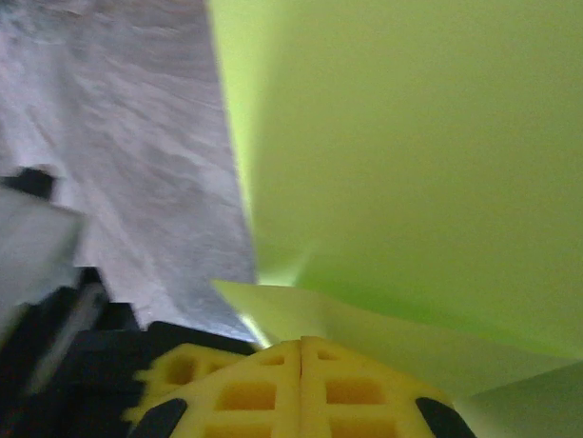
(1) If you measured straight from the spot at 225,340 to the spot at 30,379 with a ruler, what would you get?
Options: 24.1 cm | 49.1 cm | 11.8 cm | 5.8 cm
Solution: 5.8 cm
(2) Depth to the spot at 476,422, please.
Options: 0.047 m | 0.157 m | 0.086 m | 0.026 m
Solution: 0.086 m
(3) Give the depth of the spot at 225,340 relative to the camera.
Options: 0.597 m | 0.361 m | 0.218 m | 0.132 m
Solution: 0.132 m
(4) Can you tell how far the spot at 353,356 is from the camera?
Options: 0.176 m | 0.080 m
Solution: 0.080 m
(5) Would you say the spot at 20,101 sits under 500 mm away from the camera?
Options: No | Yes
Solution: Yes
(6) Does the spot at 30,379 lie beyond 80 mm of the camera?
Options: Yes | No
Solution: Yes
